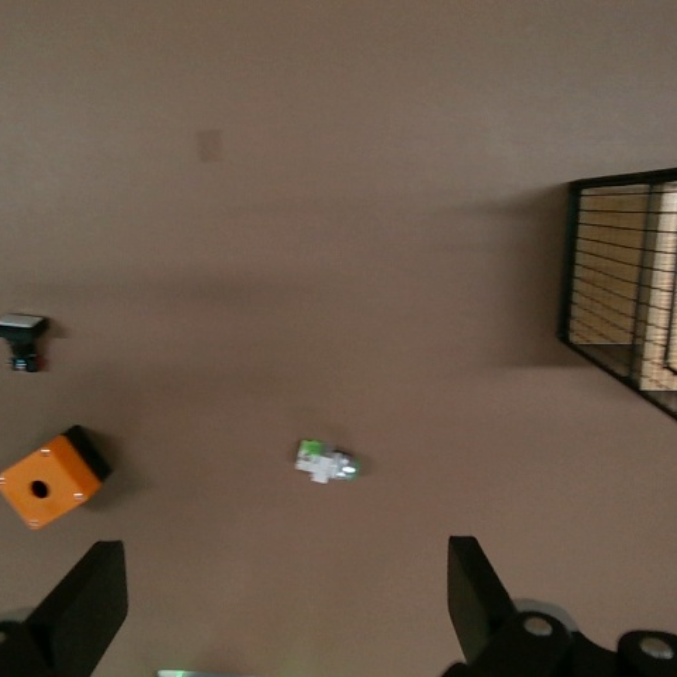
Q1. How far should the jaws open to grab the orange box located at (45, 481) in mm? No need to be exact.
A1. ~73 mm.

